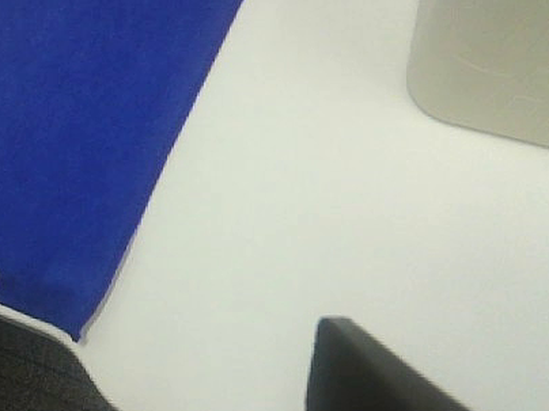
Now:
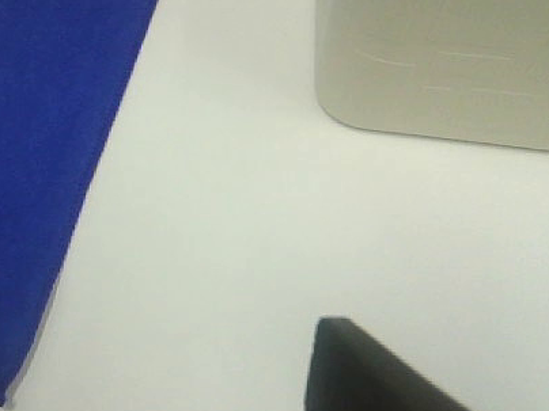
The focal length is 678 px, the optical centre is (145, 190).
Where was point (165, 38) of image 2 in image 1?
[262, 4]
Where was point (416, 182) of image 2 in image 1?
[489, 183]
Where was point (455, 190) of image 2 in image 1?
[527, 196]
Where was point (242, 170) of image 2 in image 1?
[319, 150]
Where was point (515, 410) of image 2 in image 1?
out of view
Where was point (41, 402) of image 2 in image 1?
[110, 343]
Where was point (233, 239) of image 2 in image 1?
[299, 218]
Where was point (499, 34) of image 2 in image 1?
out of view
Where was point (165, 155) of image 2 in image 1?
[246, 127]
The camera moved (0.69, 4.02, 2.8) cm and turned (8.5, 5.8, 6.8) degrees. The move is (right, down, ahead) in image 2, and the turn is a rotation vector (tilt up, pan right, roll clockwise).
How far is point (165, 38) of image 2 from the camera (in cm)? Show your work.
Match in image 1: (262, 4)
Lens distortion: small
Corrected for the turn = (262, 4) rotated by (-8.5, -5.8, -6.8) degrees = (174, 102)
Disparity in y = 102 − 38 = 64 px
Pixels from centre = 102 − 190 = -88 px
Depth = (focal length × move down − pixels from centre × move ahead) ÷ disparity = (678 × 4.02 − (-88) × 2.8) ÷ 64 = (2725.56 − (-246.4)) ÷ 64 = 2971.96 ÷ 64 = 46.4 cm
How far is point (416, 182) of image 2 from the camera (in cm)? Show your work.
Match in image 1: (489, 183)
Lens distortion: small
Corrected for the turn = (489, 183) rotated by (-8.5, -5.8, -6.8) degrees = (411, 247)
Disparity in y = 247 − 182 = 65 px
Pixels from centre = 247 − 190 = 57 px
Depth = (focal length × move down − pixels from centre × move ahead) ÷ disparity = (678 × 4.02 − 57 × 2.8) ÷ 65 = (2725.56 − 159.6) ÷ 65 = 2565.96 ÷ 65 = 39.5 cm
